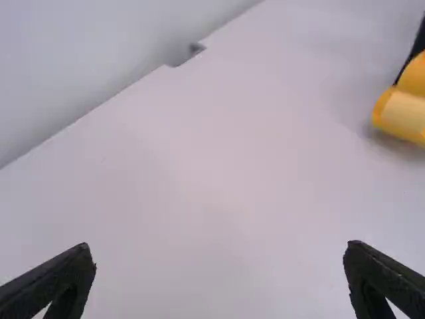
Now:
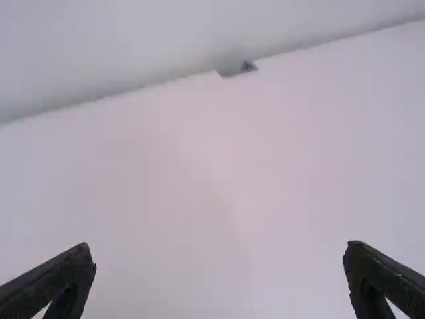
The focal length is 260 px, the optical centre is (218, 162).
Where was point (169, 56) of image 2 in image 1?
[112, 65]
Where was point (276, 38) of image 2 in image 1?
[212, 11]
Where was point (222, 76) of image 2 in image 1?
[173, 67]
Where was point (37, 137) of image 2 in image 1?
[8, 190]
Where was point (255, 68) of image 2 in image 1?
[202, 48]
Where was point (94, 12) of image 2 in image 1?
[17, 46]
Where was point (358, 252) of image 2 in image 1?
on the gripper
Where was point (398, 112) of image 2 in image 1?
[352, 40]
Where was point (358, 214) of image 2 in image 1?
[344, 150]
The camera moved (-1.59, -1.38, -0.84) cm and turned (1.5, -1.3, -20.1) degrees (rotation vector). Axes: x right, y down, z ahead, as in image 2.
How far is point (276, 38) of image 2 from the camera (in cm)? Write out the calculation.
Match in image 1: (212, 11)
Lens distortion: small
Corrected for the turn = (212, 11) rotated by (-1.5, 1.3, 20.1) degrees = (268, 28)
Shift in y = 28 - 38 = -10 px
Pixels from centre = 28 - 162 = -134 px
Depth = (focal length · move down - pixels from centre · move ahead) / shift = (260 · (-1.38) - (-134) · (-0.84)) / (-10) = (-358.8 - 112.56) / (-10) = -471.36 / (-10) = 47.1 cm
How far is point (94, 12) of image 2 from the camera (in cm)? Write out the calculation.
Match in image 1: (17, 46)
Lens distortion: small
Corrected for the turn = (17, 46) rotated by (-1.5, 1.3, 20.1) degrees = (78, -3)
Shift in x = 78 - 94 = -16 px
Pixels from centre = 78 - 218 = -140 px
Depth = (focal length · move right - pixels from centre · move ahead) / shift = (260 · (-1.59) - (-140) · (-0.84)) / (-16) = (-413.4 - 117.6) / (-16) = -531 / (-16) = 33.2 cm
